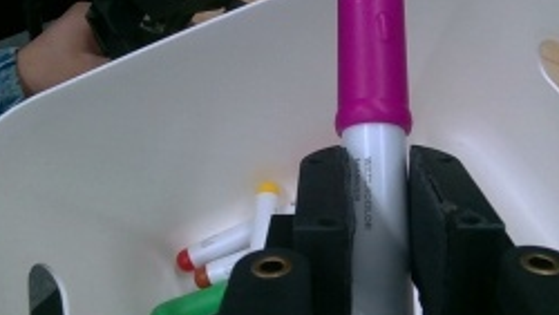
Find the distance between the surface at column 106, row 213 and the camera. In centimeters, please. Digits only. 26.7
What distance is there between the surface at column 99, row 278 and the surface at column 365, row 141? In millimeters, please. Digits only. 200
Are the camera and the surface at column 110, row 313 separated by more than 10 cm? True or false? true
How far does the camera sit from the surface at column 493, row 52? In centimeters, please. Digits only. 24.5
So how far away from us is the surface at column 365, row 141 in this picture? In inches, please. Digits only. 3.9
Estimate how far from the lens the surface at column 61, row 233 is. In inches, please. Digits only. 9.5
